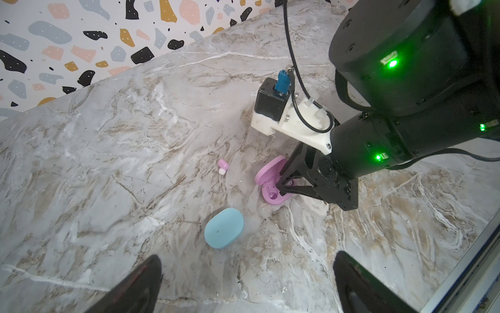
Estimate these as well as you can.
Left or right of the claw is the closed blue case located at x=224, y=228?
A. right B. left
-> B.
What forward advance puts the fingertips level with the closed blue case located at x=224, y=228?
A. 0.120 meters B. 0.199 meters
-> A.
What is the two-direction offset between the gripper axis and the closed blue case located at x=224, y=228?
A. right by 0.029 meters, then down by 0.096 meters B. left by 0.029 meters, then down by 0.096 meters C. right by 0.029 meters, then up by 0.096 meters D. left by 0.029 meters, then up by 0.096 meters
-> B.
